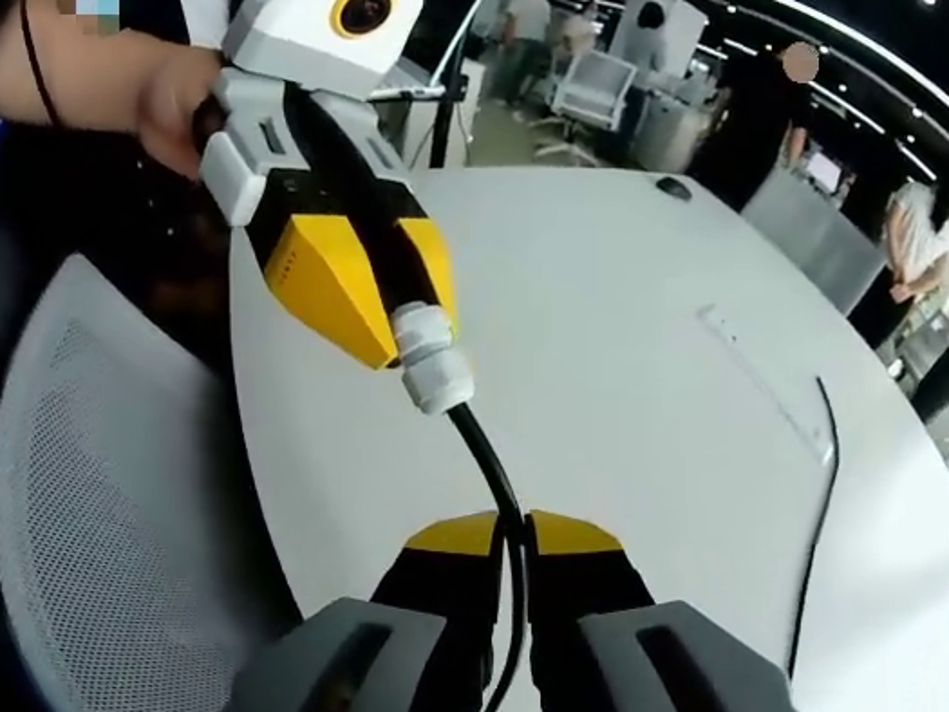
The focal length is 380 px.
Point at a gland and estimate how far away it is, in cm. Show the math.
Location: (429, 360)
Edge pixels: (404, 305), (452, 407)
Size in pixels = sqrt((452 - 404)^2 + (407 - 305)^2) = 113 px
Actual size: about 3.1 cm
Distance from the camera = focal length * actual size / size in pixels = 380 * 3.1 / 113 = 10.4 cm
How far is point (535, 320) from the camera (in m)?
0.419
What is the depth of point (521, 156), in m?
2.734
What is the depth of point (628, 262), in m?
0.555
